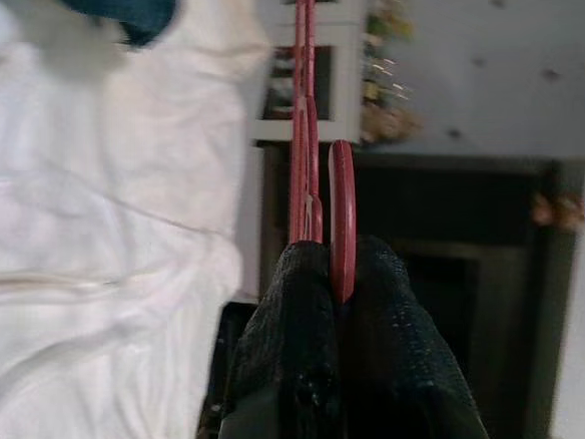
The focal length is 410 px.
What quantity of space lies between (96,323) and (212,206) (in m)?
0.233

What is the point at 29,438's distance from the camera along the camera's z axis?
0.332 meters

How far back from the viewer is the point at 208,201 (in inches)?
22.02

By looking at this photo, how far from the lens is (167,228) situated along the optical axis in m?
0.452

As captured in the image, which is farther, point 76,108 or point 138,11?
point 76,108

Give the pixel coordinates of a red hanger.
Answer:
(343, 213)

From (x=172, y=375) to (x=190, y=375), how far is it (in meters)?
0.072

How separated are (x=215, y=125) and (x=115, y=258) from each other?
287mm

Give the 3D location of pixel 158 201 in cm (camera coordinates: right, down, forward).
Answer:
(-14.8, -2.0, 44.7)

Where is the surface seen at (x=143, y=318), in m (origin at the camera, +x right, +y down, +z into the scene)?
(-0.168, 0.111, 0.457)

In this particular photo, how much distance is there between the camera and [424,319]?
6.5 centimetres

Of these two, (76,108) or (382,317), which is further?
(76,108)

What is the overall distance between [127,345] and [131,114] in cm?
24.5

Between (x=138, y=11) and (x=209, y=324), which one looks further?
(x=209, y=324)

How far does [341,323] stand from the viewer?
7.0 cm

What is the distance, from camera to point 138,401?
1.586 ft

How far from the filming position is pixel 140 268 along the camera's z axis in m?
0.417

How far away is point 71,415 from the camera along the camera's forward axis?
0.375 meters
